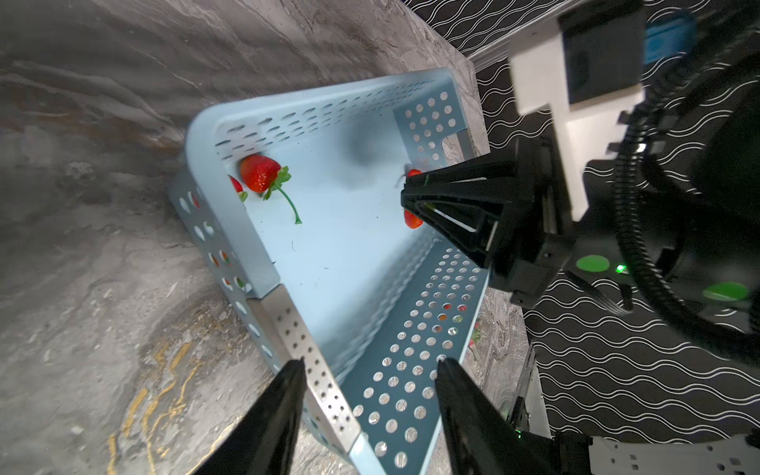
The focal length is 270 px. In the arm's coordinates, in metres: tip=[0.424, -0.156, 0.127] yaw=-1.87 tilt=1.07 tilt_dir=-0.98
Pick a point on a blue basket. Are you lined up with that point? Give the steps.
Blue basket: at (349, 291)
Where the gripper would land if it went straight down: (322, 365)
Offset right in the image: about 0.096 m
Offset up in the image: about 0.036 m
Image right, in the arm's axes = (cos(yaw), sin(yaw)) = (cos(-1.87), sin(-1.87)) = (-0.295, -0.956)
Image up, in the arm's axes = (-sin(yaw), cos(yaw)) = (0.956, -0.295)
Move = offset right * image right + offset up * image up = 0.096 * (-0.295, -0.956) + 0.036 * (0.956, -0.295) = (0.006, -0.102) m
Goal = tip + move = (0.424, -0.156) + (0.006, -0.102) = (0.430, -0.258) m
Distance to move = sqrt(0.006^2 + (-0.102)^2) = 0.102 m
Lined up (within 0.02 m)? 0.102 >= 0.02, so no
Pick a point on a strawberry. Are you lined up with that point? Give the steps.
Strawberry: at (262, 173)
Where the gripper would land if it went straight down: (322, 365)
Offset right in the image: about -0.006 m
Offset up in the image: about 0.104 m
Image right, in the arm's axes = (cos(yaw), sin(yaw)) = (cos(-1.87), sin(-1.87)) = (-0.295, -0.956)
Image up, in the arm's axes = (-sin(yaw), cos(yaw)) = (0.956, -0.295)
Move = offset right * image right + offset up * image up = -0.006 * (-0.295, -0.956) + 0.104 * (0.956, -0.295) = (0.101, -0.025) m
Goal = tip + move = (0.424, -0.156) + (0.101, -0.025) = (0.525, -0.181) m
Distance to move = sqrt(0.101^2 + (-0.025)^2) = 0.104 m
Lined up (within 0.02 m)? 0.104 >= 0.02, so no
